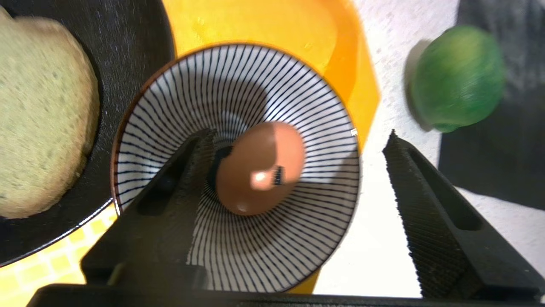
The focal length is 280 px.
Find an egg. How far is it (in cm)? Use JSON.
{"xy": [259, 168], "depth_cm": 13.6}
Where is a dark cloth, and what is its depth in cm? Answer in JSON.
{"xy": [489, 162], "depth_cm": 28.2}
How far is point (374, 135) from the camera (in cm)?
22.5
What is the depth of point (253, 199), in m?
0.141
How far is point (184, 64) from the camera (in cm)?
10.7
